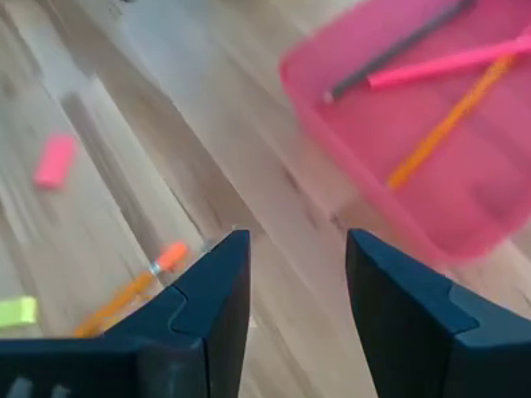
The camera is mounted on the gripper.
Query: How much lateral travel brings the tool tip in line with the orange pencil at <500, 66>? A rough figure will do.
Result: 0.18 metres right
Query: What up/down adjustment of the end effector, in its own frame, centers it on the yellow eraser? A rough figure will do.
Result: 0.16 metres down
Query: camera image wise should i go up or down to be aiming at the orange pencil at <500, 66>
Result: up
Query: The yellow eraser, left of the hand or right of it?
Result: left
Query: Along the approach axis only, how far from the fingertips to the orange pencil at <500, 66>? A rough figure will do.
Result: 0.27 metres
